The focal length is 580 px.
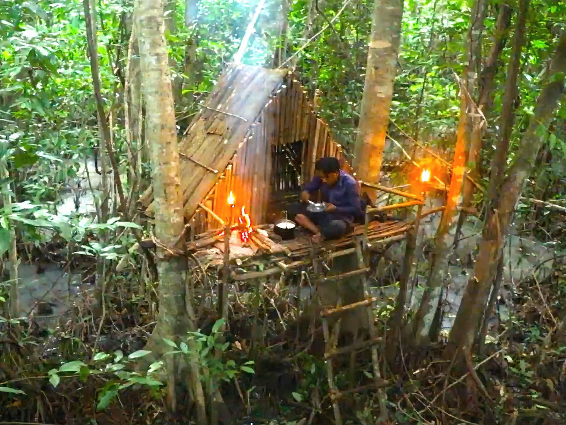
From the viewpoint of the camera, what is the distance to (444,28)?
5.67m

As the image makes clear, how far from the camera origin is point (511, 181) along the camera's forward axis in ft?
14.4

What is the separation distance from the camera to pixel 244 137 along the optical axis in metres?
4.46

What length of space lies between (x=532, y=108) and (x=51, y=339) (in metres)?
4.87

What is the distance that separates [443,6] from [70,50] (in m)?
4.11

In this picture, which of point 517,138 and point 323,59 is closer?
point 517,138

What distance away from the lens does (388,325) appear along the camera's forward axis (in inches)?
205

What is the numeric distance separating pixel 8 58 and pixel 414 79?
455 cm

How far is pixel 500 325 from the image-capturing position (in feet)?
20.1

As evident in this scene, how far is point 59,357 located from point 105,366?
628 millimetres

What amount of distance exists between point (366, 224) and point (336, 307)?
65 centimetres

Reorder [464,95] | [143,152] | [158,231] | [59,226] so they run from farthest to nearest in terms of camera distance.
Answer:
[143,152]
[464,95]
[158,231]
[59,226]

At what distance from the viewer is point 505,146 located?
422 cm

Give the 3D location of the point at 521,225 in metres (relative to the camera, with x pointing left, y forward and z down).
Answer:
(-3.31, 8.12, 0.18)

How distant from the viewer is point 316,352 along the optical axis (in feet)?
17.2

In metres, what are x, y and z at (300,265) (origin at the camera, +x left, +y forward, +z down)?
(-0.12, 4.13, 0.38)

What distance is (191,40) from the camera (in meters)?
7.62

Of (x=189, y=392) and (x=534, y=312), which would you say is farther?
(x=534, y=312)

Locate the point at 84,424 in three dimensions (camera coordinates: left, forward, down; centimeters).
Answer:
(153, 439, 163)

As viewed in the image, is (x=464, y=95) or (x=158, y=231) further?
(x=464, y=95)

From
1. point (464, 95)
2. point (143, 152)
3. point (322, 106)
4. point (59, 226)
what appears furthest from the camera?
point (322, 106)

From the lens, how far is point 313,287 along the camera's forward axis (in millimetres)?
5501

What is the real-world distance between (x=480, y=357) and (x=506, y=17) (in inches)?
115
